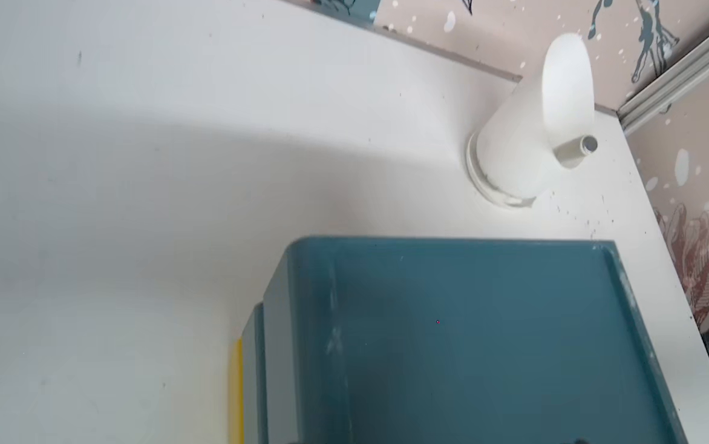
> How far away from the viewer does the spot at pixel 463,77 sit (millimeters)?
~602 mm
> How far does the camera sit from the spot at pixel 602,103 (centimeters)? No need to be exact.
~78 cm
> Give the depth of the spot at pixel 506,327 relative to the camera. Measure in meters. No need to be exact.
~0.17 m
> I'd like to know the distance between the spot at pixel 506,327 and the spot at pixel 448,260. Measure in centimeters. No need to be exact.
~4 cm
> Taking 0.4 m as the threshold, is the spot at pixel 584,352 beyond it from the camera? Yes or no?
no
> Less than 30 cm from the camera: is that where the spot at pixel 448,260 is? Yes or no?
yes
